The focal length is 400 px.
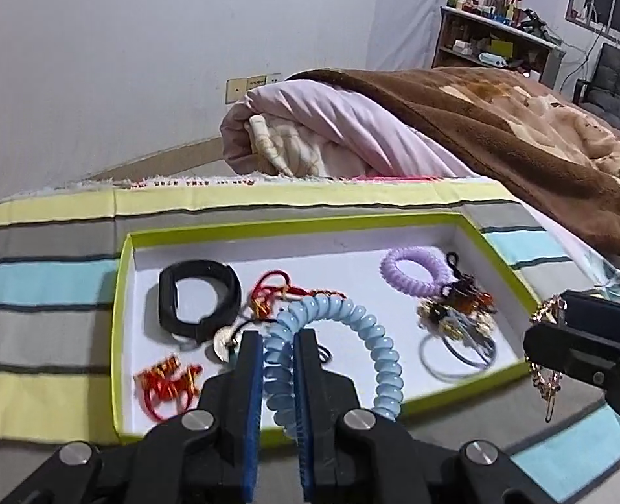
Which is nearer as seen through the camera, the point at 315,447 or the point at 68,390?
the point at 315,447

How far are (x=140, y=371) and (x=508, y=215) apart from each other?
0.394 metres

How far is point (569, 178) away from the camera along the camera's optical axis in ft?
1.973

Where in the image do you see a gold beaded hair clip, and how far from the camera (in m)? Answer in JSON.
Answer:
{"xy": [545, 377], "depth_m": 0.148}

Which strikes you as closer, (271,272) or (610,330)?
(610,330)

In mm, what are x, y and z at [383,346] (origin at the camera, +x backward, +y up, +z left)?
(-137, -33, -26)

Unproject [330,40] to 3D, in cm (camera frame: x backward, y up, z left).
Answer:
(-151.1, 88.5, -9.9)

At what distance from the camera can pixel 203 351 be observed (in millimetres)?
228

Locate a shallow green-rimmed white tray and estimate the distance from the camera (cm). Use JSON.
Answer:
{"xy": [127, 344], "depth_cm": 20.8}

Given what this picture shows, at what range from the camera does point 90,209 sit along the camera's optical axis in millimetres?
315

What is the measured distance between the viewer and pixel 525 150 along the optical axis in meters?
0.620

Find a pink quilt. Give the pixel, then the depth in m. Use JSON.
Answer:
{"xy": [321, 130], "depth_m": 0.612}

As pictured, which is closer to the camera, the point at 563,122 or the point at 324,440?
the point at 324,440

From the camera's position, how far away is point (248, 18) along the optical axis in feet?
3.896

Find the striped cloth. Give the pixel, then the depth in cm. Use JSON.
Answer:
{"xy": [23, 299], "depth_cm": 22.7}

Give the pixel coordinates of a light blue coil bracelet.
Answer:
[367, 338]

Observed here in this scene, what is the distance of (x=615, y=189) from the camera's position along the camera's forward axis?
600mm

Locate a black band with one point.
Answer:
(198, 302)

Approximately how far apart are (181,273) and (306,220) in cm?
9.8

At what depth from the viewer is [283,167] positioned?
2.067 ft

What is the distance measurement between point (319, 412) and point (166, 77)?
1267 mm

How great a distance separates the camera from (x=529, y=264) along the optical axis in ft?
1.124

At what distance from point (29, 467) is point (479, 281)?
344 mm
